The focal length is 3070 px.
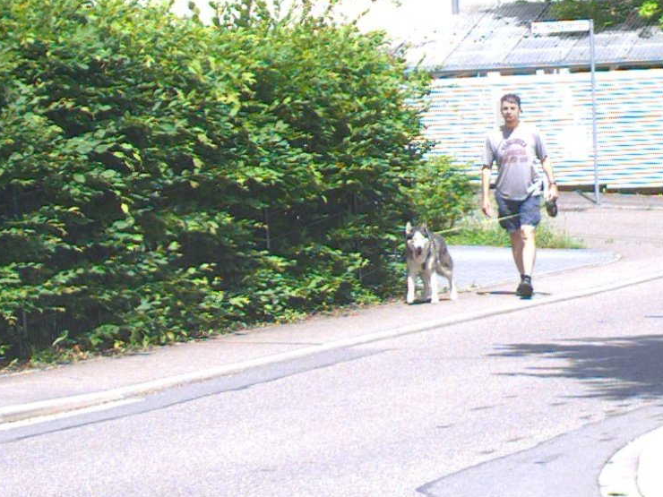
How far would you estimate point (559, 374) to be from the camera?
18325 mm

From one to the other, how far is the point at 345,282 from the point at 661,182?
904 inches

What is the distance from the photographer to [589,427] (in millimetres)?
14695

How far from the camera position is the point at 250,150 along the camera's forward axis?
22259mm

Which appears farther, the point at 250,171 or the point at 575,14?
the point at 575,14

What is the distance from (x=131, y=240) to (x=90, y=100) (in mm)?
1033

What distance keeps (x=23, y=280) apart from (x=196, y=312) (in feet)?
9.11

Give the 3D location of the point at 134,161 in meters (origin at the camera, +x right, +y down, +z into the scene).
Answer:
(-1.30, -0.57, 20.44)

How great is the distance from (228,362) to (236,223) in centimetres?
236

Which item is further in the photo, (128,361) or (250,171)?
(250,171)

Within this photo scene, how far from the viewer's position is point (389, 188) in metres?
26.2

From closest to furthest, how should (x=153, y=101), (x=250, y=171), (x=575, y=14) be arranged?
(x=153, y=101) < (x=250, y=171) < (x=575, y=14)

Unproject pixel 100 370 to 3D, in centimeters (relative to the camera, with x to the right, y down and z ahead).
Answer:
(-139, 73, 1864)

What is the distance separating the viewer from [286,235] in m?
24.0

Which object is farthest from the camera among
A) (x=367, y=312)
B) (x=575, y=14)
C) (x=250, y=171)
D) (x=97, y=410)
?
(x=575, y=14)

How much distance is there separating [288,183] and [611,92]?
24544mm

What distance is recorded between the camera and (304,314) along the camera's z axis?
78.4 feet

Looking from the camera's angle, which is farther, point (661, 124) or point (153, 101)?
point (661, 124)

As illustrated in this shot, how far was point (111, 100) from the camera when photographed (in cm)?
2006

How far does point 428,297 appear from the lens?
89.1ft

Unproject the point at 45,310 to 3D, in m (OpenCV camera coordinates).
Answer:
(-1.77, 0.38, 19.08)

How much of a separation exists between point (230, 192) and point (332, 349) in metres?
2.61

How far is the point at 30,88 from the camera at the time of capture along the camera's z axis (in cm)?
1904
